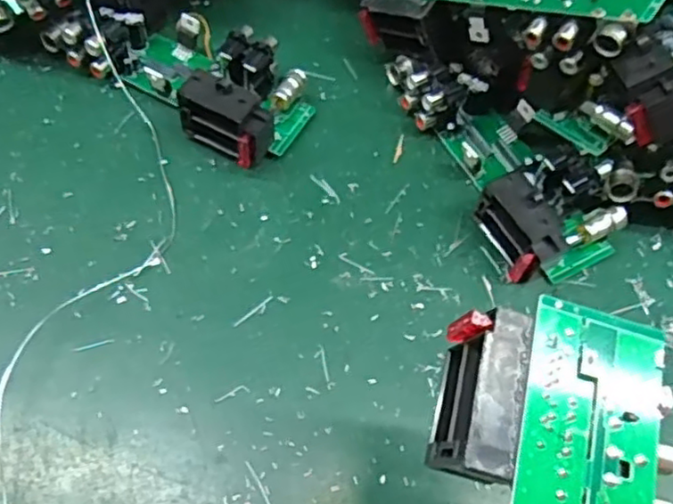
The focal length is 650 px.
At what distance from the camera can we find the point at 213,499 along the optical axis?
24.0cm

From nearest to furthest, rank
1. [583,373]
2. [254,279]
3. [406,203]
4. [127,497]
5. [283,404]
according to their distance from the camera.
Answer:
1. [583,373]
2. [127,497]
3. [283,404]
4. [254,279]
5. [406,203]

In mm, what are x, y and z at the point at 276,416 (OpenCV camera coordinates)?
(-24, 66, 258)

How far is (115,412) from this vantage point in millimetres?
252

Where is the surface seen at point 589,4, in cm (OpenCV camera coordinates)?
(10.0, -9.8, 26.6)

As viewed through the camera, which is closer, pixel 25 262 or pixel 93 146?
pixel 25 262

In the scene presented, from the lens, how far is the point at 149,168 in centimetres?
30.8

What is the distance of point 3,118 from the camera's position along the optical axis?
312mm

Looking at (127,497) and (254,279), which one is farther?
(254,279)

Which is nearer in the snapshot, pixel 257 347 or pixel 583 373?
pixel 583 373

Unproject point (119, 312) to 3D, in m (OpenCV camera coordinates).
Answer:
(-0.092, 0.025, 0.271)

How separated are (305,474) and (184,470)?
0.046m

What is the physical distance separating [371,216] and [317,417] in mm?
99

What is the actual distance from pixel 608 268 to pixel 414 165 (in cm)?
10.3

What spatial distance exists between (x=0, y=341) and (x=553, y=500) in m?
0.216

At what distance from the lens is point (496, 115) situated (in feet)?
1.119

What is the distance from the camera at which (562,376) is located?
6.55 inches

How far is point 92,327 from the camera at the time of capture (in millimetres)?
267

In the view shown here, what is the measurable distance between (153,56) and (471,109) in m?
0.167

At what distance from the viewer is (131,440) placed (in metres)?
0.247

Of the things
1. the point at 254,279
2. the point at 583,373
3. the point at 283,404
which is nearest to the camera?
the point at 583,373

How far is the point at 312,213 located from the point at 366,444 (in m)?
0.109

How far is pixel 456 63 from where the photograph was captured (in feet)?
1.127
